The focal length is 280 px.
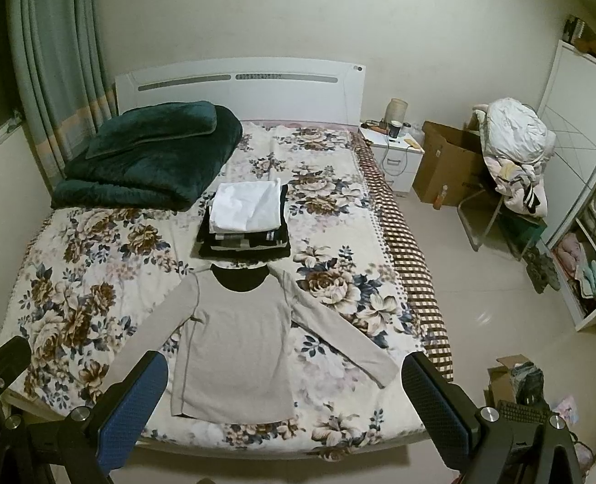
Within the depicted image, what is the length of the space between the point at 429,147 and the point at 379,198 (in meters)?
1.041

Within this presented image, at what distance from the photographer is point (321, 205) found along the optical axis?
3.665 feet

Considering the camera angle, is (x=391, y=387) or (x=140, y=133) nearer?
(x=391, y=387)

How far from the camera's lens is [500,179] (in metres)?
1.377

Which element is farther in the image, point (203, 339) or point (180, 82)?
point (180, 82)

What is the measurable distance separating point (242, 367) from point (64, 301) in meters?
0.680

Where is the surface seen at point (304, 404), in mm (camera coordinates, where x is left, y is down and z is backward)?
(-21, 401, -612)

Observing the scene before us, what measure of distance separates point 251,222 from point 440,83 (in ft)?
5.969

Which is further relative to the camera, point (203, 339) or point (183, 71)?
point (183, 71)

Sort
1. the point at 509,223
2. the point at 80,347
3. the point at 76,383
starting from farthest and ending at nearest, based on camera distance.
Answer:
1. the point at 509,223
2. the point at 80,347
3. the point at 76,383

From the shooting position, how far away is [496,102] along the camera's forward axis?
4.485 ft

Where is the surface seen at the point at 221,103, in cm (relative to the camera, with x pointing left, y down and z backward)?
(49.9, -94.8, -167.1)

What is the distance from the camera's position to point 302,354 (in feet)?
2.244

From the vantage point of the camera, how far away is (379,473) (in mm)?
768

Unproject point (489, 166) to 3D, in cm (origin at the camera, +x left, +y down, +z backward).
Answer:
(-123.1, -52.2, -144.9)

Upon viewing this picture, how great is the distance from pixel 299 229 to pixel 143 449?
1.063 meters

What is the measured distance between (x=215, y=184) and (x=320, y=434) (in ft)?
3.393

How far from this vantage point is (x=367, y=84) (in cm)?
168.0

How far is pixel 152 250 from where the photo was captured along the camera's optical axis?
89.2 cm

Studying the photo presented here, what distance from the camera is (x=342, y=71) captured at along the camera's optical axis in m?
1.576

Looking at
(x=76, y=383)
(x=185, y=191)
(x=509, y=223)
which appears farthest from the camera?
(x=509, y=223)

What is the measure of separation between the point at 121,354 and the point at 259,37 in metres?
1.817

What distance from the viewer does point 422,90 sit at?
1683 mm
